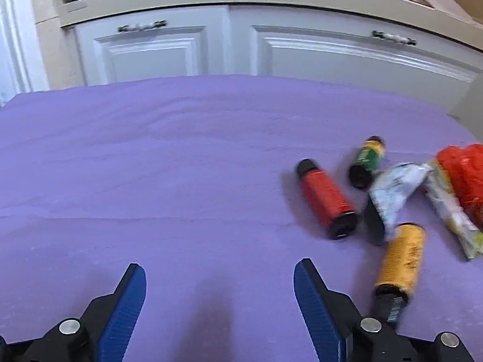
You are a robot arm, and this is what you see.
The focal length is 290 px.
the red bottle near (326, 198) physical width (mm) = 25
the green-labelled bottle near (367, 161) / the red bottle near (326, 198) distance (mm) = 64
